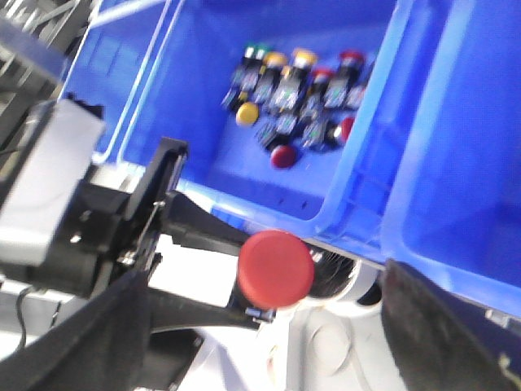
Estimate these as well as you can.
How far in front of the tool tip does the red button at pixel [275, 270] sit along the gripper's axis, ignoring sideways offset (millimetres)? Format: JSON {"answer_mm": 64}
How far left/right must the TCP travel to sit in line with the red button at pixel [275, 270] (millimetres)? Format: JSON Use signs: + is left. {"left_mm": -5}
